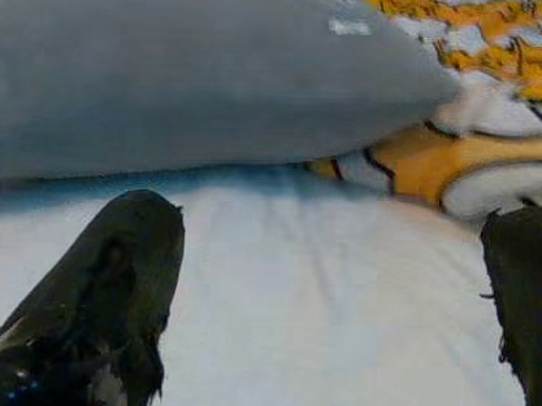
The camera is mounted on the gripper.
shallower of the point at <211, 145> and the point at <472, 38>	The point at <211, 145>.
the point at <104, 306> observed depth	0.070 metres.
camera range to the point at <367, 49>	0.375 metres.
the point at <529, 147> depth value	0.356 metres.
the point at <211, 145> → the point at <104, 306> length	0.334 metres.
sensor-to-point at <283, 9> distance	0.381 metres.
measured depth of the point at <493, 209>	0.380 metres.
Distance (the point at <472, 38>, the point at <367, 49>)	0.404 metres.
